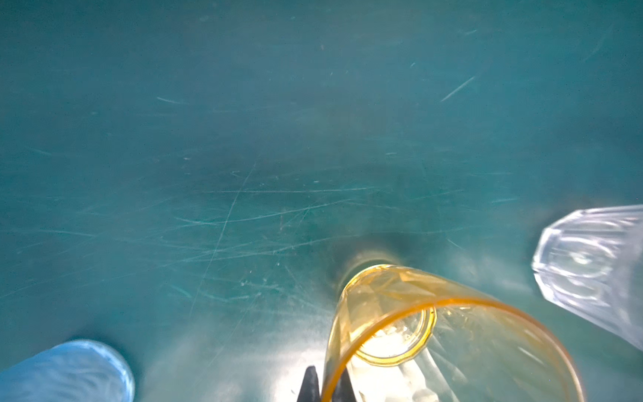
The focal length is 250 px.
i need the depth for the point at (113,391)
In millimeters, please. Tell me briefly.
I'd say 146 millimeters.

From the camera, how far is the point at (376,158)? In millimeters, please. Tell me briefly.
It's roughly 165 millimeters from the lens.

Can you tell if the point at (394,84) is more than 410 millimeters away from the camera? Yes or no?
No

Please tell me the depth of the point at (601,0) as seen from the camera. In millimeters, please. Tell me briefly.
Close to 173 millimeters.

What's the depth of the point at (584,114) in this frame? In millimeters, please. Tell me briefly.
It's roughly 172 millimeters from the lens.

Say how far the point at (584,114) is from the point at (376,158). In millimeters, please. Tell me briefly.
That's roughly 140 millimeters.

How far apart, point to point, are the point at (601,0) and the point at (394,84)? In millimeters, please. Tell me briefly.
It comes to 138 millimeters.

